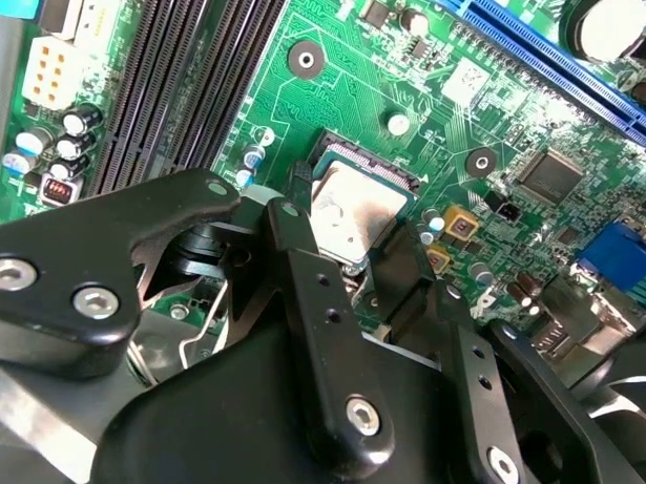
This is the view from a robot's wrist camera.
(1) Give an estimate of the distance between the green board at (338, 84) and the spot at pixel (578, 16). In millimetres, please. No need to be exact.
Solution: 78
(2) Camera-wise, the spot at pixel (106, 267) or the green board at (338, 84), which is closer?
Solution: spot at pixel (106, 267)
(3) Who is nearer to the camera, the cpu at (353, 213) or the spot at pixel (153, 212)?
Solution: spot at pixel (153, 212)
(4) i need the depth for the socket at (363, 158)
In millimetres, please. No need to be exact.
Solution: 150
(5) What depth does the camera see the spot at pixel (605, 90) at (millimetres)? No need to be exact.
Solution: 133
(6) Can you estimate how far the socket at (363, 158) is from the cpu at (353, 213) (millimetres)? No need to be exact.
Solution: 20
